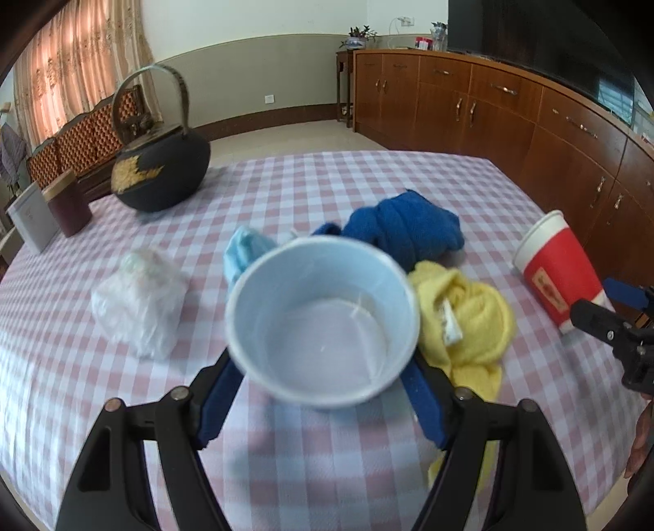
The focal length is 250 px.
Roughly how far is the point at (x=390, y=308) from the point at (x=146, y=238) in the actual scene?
264 millimeters
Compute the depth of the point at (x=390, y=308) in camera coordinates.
116 millimeters
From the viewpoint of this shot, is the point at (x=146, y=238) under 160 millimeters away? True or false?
False
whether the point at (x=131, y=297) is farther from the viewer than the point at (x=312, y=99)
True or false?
False
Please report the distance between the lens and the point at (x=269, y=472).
96 millimeters
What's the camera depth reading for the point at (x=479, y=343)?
91 millimeters
